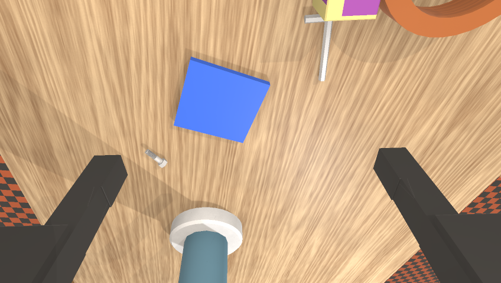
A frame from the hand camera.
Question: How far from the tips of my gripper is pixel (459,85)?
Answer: 0.224 m

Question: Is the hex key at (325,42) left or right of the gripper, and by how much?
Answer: 0.056 m to the right

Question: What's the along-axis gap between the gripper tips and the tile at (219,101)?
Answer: 0.121 m

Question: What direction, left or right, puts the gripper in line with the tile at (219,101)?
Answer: left

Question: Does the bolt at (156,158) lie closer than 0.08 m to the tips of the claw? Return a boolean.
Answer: false

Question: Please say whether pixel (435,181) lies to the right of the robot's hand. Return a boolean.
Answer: true

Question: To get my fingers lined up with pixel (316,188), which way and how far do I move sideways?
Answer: 0.077 m to the right

